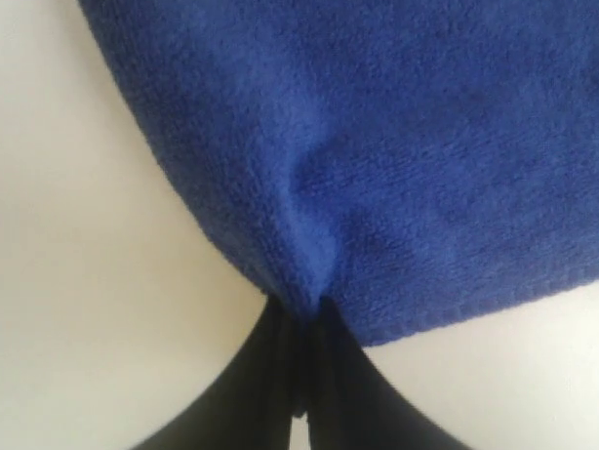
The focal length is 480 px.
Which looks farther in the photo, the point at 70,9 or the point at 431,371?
the point at 431,371

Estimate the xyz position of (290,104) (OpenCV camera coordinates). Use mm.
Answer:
(-2, -32, 125)

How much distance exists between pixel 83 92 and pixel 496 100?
112 mm

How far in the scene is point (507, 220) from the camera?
0.447 feet

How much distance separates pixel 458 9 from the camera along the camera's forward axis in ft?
0.433

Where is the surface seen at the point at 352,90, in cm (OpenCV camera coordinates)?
(1.5, -3.7, 13.0)

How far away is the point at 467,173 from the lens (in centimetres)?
13.4

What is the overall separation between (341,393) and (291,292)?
4.4 cm

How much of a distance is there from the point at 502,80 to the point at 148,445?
0.127 metres

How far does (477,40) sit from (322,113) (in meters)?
0.049

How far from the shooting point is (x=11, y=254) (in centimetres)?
12.6

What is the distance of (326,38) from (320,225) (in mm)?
50

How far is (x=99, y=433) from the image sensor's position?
0.440 ft

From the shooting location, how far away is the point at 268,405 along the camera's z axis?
0.073 metres

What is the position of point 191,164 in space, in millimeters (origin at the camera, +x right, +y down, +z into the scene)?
(-28, -16, 125)

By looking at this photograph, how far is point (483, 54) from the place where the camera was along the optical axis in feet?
0.443

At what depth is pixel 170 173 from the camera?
12.8cm

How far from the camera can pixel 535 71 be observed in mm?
138

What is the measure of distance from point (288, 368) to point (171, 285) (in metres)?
0.056
